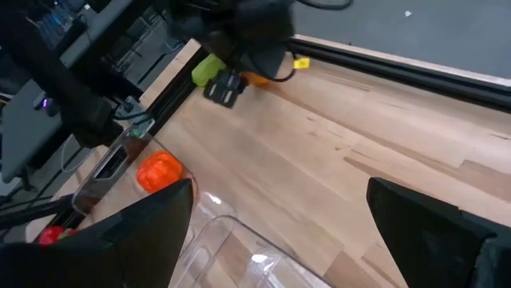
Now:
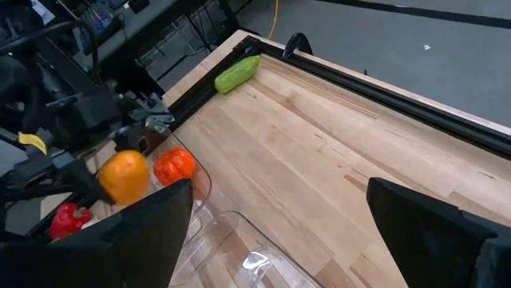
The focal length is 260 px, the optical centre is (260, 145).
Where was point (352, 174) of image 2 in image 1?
[352, 155]
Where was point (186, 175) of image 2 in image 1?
[172, 179]
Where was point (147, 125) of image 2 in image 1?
[125, 131]
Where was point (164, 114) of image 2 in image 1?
[142, 116]
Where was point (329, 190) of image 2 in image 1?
[329, 176]
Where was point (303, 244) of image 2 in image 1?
[308, 239]
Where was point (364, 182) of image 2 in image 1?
[366, 162]
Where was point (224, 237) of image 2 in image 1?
[221, 242]
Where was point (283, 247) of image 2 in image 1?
[287, 245]
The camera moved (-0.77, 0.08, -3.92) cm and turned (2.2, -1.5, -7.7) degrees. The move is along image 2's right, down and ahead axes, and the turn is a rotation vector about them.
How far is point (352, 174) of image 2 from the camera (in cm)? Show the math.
Same point in image 1: (352, 155)
Lens distortion: small
Corrected for the turn = (352, 155) rotated by (-2.2, 1.5, 7.7) degrees = (357, 178)
Disparity in x = 357 - 352 = 5 px, too small to triangulate
Depth by eye: about 39.1 cm
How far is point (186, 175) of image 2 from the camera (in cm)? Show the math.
Same point in image 1: (172, 179)
Lens distortion: small
Corrected for the turn = (172, 179) rotated by (-2.2, 1.5, 7.7) degrees = (175, 177)
Disparity in x = 175 - 186 = -11 px
Pixels from centre = 175 - 260 = -85 px
Depth = (focal length * move right - pixels from centre * move ahead) / disparity = (260 * (-0.77) - (-85) * (-3.92)) / (-11) = (-200.2 - 333.2) / (-11) = -533.4 / (-11) = 48.5 cm
